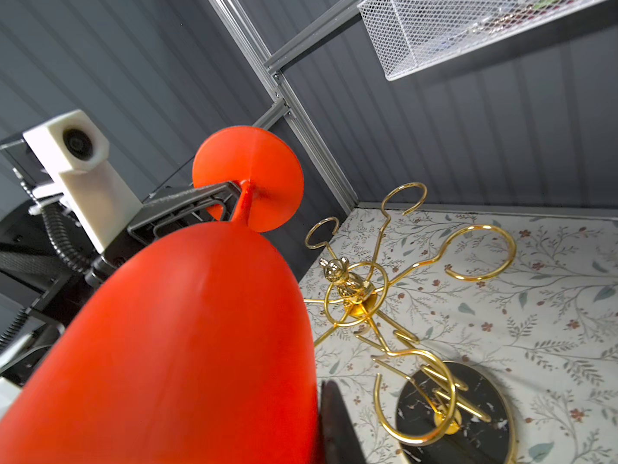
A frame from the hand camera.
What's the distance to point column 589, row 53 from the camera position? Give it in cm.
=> 37.2 cm
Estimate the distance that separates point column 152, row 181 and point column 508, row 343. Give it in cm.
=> 75.2 cm
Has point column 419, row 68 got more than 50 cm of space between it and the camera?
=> nope
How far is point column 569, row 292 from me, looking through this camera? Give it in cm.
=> 42.5 cm
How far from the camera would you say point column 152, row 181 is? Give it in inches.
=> 26.6 in
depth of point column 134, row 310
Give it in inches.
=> 2.6 in
